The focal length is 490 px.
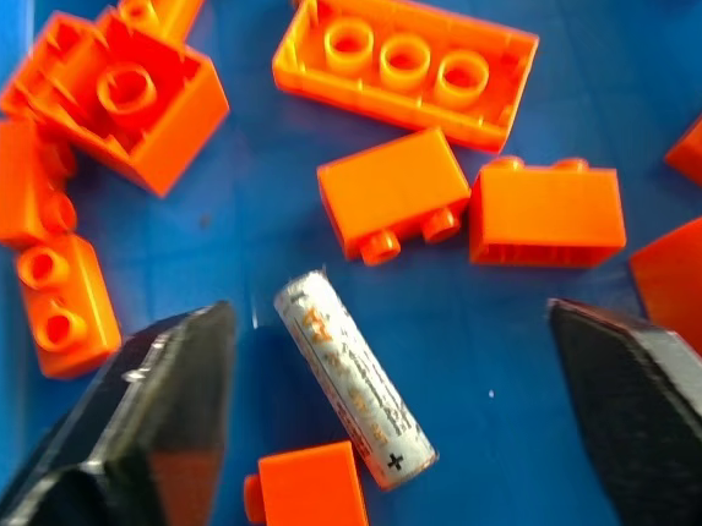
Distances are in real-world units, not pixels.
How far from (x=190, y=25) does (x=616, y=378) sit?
0.455 ft

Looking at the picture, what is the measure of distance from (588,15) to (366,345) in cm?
11.6

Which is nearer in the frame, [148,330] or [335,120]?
[148,330]

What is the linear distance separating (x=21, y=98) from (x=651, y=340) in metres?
0.145

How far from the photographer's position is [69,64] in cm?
11.2

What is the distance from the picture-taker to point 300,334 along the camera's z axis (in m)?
0.105

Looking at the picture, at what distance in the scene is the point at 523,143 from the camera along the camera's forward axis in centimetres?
12.9

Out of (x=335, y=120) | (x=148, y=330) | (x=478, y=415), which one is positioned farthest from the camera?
(x=335, y=120)

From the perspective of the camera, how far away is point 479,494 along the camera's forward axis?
0.105 m

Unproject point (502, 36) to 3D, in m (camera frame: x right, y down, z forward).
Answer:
(0.038, -0.057, 0.122)

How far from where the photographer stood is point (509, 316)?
11.5cm

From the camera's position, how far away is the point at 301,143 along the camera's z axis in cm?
12.9

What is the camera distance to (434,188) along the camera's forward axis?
0.109 m

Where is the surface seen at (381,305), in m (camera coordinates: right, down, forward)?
(0.007, 0.010, 0.117)

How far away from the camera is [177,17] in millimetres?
132

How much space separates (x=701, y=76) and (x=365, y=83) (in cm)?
9.2

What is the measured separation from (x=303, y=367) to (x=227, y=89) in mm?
79

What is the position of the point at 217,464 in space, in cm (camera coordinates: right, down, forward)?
(-2.4, 3.6, 8.4)

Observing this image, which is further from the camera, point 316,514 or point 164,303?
point 164,303

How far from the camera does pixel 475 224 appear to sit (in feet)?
0.371

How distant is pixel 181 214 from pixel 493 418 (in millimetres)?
90

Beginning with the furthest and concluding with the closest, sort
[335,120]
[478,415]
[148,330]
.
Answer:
[335,120] → [478,415] → [148,330]
